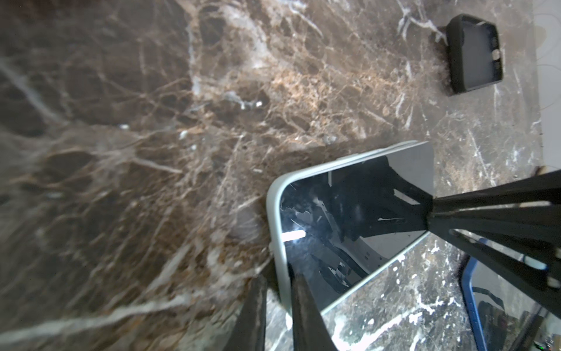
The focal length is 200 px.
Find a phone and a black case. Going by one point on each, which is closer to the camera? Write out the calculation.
Phone: at (349, 208), depth ≈ 11.9 cm
Black case: at (476, 71), depth ≈ 24.4 cm
Comparison: 11.9 < 24.4
Closer to the camera: phone
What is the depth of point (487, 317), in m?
0.221
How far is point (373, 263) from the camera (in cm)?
12.9
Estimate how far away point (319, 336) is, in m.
0.061
